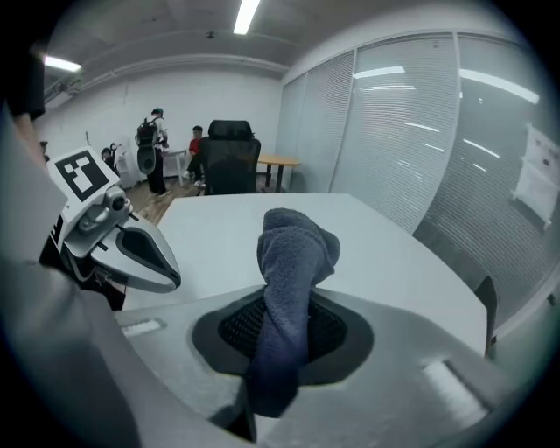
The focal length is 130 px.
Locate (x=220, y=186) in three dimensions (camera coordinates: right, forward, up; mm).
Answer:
(-540, 1093, 305)

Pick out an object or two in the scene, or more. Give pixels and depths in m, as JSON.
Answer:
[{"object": "dark blue-grey cloth", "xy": [293, 258], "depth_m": 0.092}]

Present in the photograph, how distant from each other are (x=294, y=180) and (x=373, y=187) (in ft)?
5.343

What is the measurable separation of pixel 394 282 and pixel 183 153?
4011 mm

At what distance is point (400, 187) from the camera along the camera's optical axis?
891 millimetres

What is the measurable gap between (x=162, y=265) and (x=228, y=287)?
136mm

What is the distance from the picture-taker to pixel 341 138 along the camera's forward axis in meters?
1.377

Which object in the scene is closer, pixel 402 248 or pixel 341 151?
pixel 402 248

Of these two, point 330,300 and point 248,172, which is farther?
point 248,172

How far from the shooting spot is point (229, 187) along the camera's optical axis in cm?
113.8

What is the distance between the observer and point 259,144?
1097 mm

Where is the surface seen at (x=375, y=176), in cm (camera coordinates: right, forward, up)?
(90.8, 109.0, 43.4)

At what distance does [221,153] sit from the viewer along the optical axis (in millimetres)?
986

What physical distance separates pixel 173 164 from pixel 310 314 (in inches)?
159.31

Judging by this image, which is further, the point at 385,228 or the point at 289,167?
the point at 289,167

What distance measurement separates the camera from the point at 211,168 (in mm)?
996

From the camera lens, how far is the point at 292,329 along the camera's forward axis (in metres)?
0.066

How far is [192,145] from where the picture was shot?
2448 millimetres
